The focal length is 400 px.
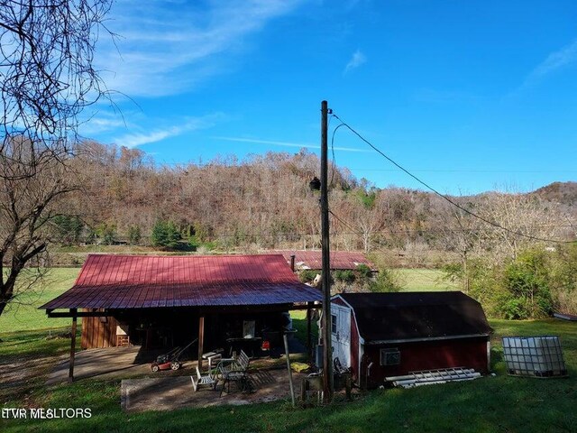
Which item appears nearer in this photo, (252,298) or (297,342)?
(252,298)

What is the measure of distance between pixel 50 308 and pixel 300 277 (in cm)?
2369

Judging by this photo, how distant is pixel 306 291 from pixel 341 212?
54.9 m

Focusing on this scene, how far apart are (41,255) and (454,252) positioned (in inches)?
1317

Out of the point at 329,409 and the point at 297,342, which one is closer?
the point at 329,409

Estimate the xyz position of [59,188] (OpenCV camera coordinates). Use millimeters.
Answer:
(-8361, -1006, 14617)

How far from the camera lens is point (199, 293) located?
568 inches

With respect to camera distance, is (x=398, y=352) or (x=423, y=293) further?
(x=423, y=293)

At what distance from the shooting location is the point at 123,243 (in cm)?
6122

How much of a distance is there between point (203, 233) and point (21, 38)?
2946 inches

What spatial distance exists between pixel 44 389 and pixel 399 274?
2390 centimetres

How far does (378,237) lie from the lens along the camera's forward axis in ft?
205

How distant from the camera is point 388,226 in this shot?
71188 millimetres

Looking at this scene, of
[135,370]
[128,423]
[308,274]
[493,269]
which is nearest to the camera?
[128,423]

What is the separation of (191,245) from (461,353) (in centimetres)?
5931

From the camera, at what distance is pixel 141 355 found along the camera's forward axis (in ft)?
51.9

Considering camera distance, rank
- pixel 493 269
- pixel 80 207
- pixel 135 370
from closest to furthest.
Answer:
pixel 135 370, pixel 80 207, pixel 493 269

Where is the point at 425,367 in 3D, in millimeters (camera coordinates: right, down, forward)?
(4324, 4780, 12648)

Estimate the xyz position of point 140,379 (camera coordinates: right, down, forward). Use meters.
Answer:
(-4.68, 5.14, 12.62)

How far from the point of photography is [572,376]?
37.1 ft

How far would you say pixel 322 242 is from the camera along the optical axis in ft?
34.3

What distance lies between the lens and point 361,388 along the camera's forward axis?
469 inches

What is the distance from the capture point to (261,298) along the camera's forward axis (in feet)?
45.7
